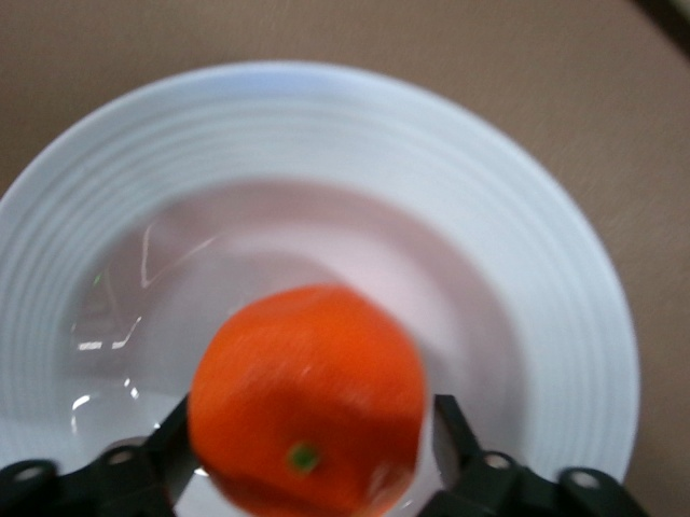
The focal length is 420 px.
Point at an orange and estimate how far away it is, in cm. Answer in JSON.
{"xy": [307, 393], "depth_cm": 10.7}
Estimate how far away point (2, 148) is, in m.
0.144
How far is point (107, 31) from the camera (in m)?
0.133
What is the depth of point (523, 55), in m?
0.130
